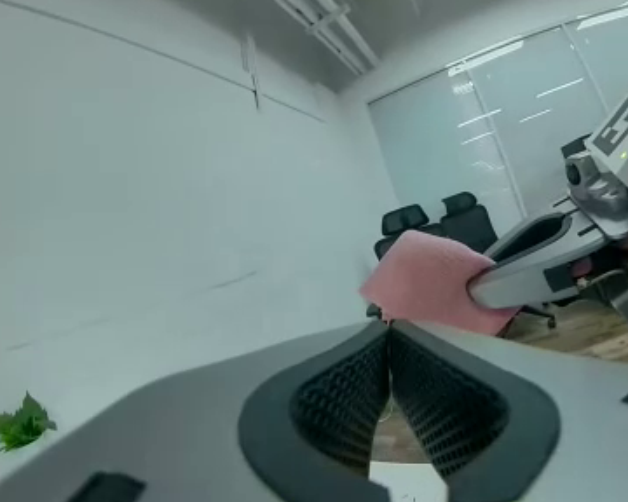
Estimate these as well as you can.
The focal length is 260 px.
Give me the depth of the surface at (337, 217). Close to 2.01 m.
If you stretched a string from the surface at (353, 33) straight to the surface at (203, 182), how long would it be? Best guess: 1.79 m.
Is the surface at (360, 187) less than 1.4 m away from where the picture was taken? No
